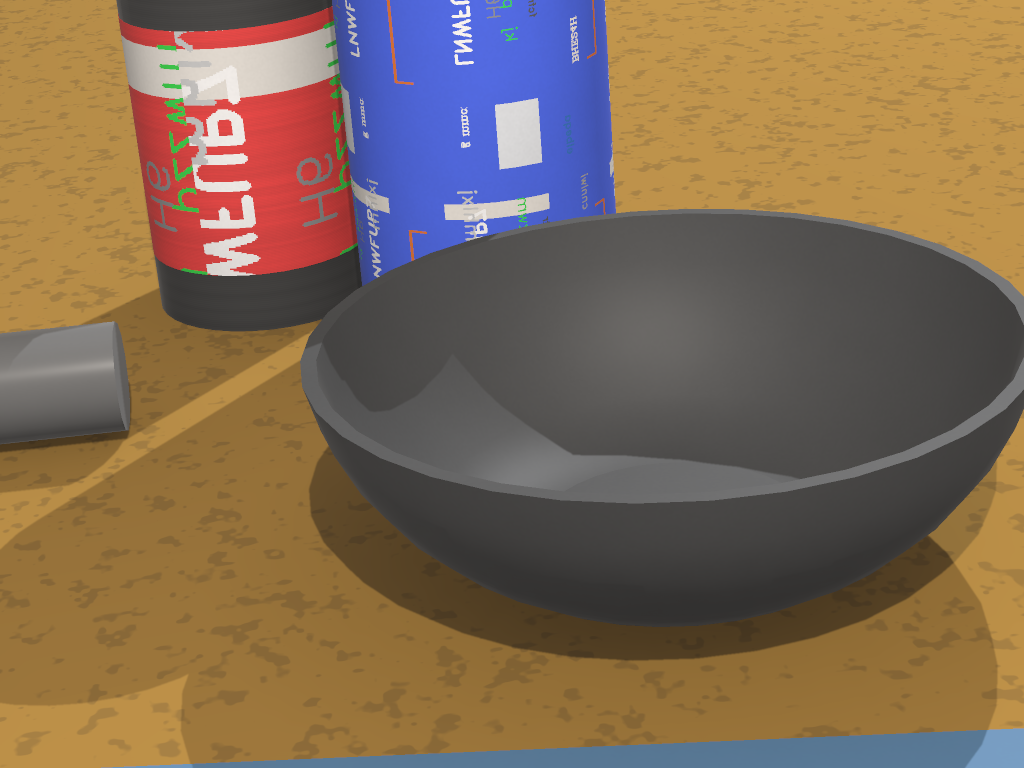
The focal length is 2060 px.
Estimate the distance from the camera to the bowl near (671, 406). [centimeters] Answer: 43.8 centimeters
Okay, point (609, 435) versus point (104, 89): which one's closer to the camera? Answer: point (609, 435)
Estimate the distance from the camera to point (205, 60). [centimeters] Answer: 48.9 centimeters
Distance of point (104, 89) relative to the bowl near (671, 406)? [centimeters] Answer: 36.5 centimeters
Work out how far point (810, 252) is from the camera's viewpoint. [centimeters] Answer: 43.5 centimeters
